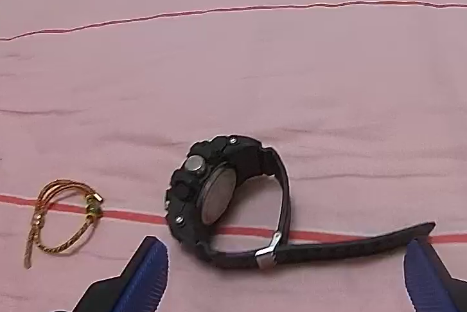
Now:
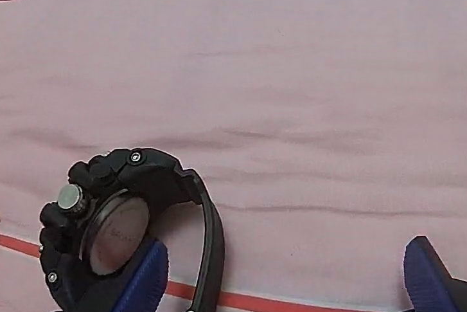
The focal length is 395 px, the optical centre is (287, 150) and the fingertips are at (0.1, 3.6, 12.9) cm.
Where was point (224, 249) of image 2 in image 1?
[289, 202]
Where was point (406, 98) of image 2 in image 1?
[407, 102]
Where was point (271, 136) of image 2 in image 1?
[311, 131]
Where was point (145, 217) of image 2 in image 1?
[233, 184]
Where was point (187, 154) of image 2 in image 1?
[262, 141]
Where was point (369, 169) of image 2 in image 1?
[383, 149]
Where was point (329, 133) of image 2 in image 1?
[354, 127]
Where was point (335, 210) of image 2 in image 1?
[361, 176]
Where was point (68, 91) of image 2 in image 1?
[147, 105]
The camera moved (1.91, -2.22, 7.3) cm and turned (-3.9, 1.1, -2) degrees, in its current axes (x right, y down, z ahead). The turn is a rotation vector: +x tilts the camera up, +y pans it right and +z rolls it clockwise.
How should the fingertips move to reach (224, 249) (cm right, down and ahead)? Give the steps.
In image 1: (289, 202)
Lens distortion: small
Without the rotation = (289, 202) rotated by (3.9, -1.1, 2) degrees = (280, 175)
Shift in y = 175 − 249 = -74 px
Pixels from centre = 175 − 150 = 25 px
Depth = (focal length × move down − pixels from centre × move ahead) ÷ shift = (395 × (-2.22) − 25 × 7.3) ÷ (-74) = (-876.9 − 182.5) ÷ (-74) = -1059.4 ÷ (-74) = 14.3 cm
Right of the camera = (x − centre x) × depth ÷ focal length = (224 − 287) × 14.3 ÷ 395 = -2.3 cm
Down from the camera = (y − centre y) × depth ÷ focal length = (249 − 150) × 14.3 ÷ 395 = 3.6 cm
From the fingertips = (right, down, depth) − fingertips = (-2.3, 3.6, 14.3) − (0.1, 3.6, 12.9) = (-2.4, 0.0, 1.4) cm
Would the fingertips close on that exact spot? maybe
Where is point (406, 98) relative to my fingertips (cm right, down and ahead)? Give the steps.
In image 1: (407, 102)
Lens distortion: small
Without the rotation = (407, 102) rotated by (3.9, -1.1, 2) degrees = (402, 79)
Shift in y = 79 − 98 = -19 px
Pixels from centre = 79 − 150 = -71 px
Depth = (focal length × move down − pixels from centre × move ahead) ÷ shift = (395 × (-2.22) − (-71) × 7.3) ÷ (-19) = (-876.9 − (-518.3)) ÷ (-19) = -358.6 ÷ (-19) = 18.9 cm
Right of the camera ≈ 5.9 cm
Down from the camera ≈ -2.6 cm
From the fingertips = (right, down, depth) − fingertips = (5.9, -2.6, 18.9) − (0.1, 3.6, 12.9) = (5.8, -6.2, 6.0) cm
Would the fingertips close on that exact spot? no
